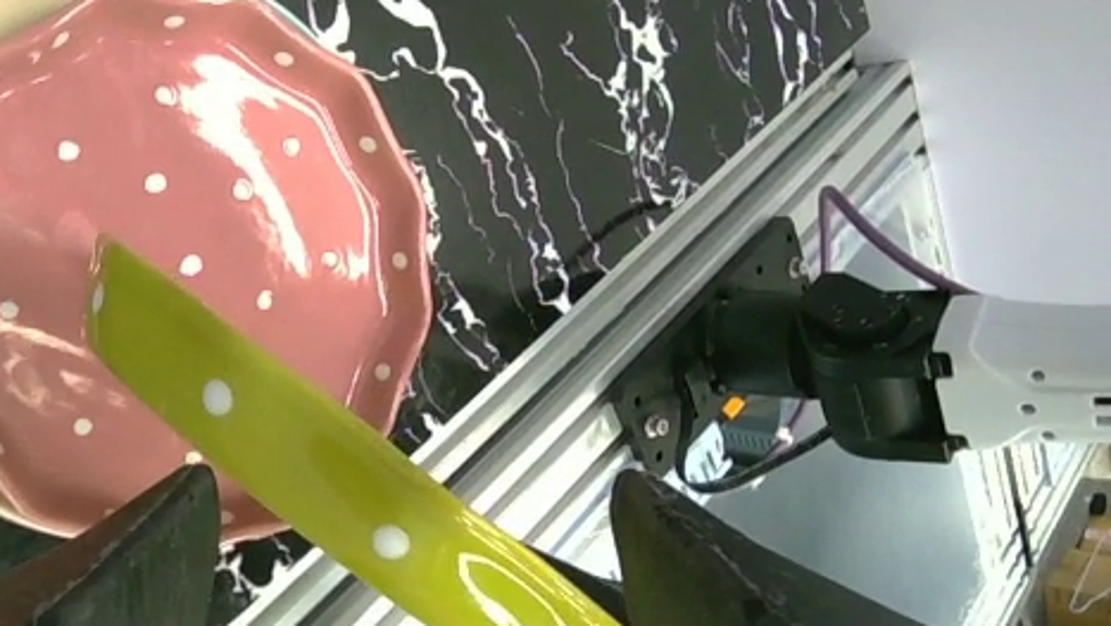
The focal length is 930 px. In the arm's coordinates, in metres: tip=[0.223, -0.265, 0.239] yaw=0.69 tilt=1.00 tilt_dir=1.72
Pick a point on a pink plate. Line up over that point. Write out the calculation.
Pink plate: at (184, 127)
Where the gripper would land: (266, 437)
Offset right in the image ≈ 0.048 m (as if seen from straight overhead; perspective puts the point's pixel left of the landing spot)
Offset up in the image ≈ 0.088 m
Image right, in the arm's axes = (cos(yaw), sin(yaw)) = (cos(0.69), sin(0.69)) = (0.771, 0.637)
Image up, in the arm's axes = (-sin(yaw), cos(yaw)) = (-0.637, 0.771)
Move = offset right × image right + offset up × image up = 0.048 × (0.771, 0.637) + 0.088 × (-0.637, 0.771) = (-0.019, 0.098) m
New position = tip + move = (0.223, -0.265) + (-0.019, 0.098) = (0.204, -0.167) m
Length of the move = √((-0.019)² + 0.098²) = 0.100 m
Lined up already (within 0.02 m)? 0.100 ≥ 0.02, so no
